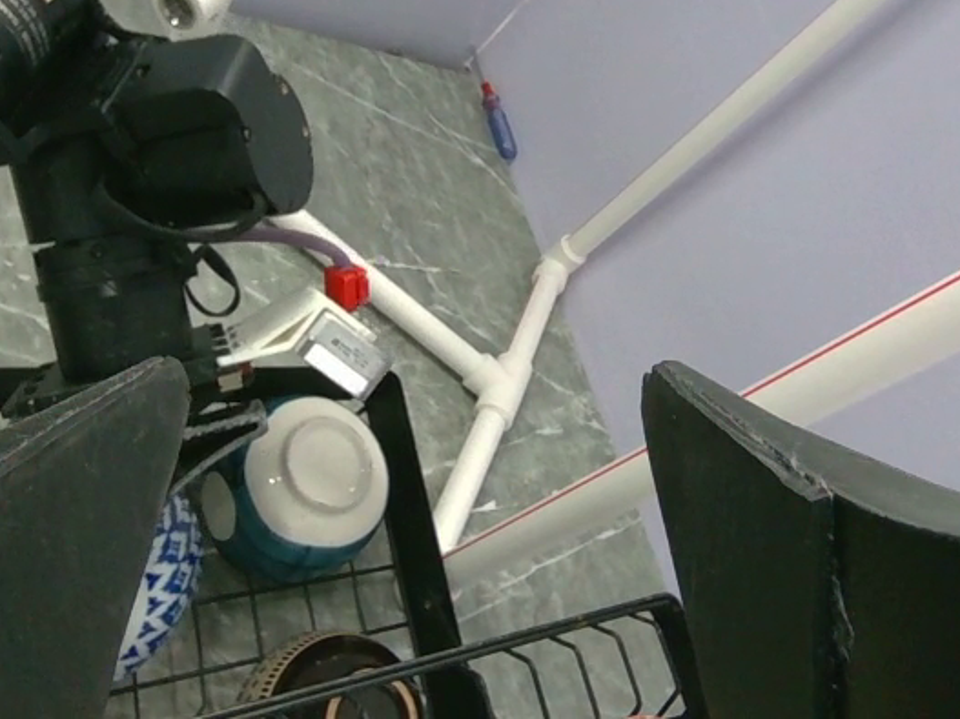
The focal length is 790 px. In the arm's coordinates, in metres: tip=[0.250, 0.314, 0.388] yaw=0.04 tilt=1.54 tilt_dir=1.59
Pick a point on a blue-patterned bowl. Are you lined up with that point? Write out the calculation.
Blue-patterned bowl: pixel (170, 581)
Spot straight below the gripper: (37, 703)
Gap right in the picture ≈ 0.026 m
Gap up in the picture ≈ 0.036 m
Picture right, in the arm's axes = (cos(yaw), sin(yaw)) = (cos(0.04), sin(0.04)) = (0.999, 0.040)
Picture up, in the arm's axes = (-sin(yaw), cos(yaw)) = (-0.040, 0.999)
Move = gap right · picture right + gap up · picture up = 0.026 · (0.999, 0.040) + 0.036 · (-0.040, 0.999) = (0.025, 0.037) m
Target = tip + move = (0.250, 0.314) + (0.025, 0.037) = (0.275, 0.351) m
Distance to move = √(0.025² + 0.037²) = 0.045 m
Lined up (within 0.02 m)? 0.045 ≥ 0.02, so no
